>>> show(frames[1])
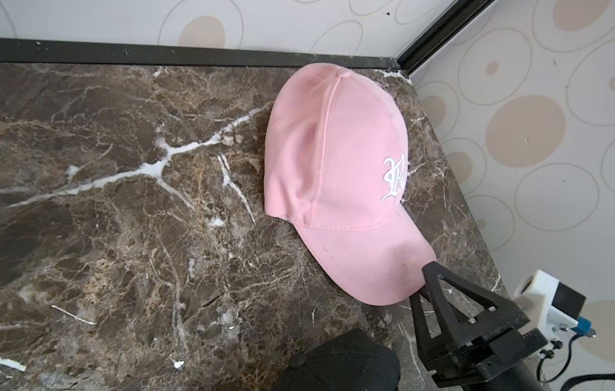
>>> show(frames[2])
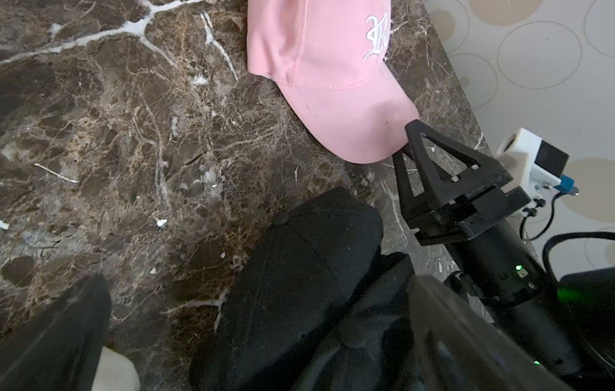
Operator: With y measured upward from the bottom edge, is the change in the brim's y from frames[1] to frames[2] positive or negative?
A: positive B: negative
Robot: A
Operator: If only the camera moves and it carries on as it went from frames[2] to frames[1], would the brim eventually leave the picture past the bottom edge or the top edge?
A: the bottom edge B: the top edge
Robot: A
